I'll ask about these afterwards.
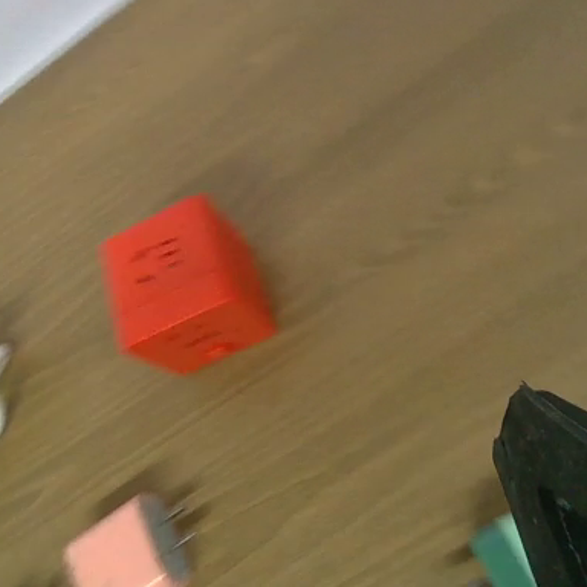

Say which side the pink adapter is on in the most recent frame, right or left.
left
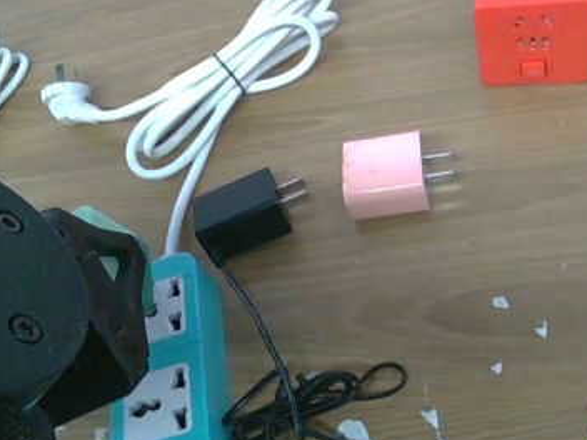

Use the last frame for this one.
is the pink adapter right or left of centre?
right
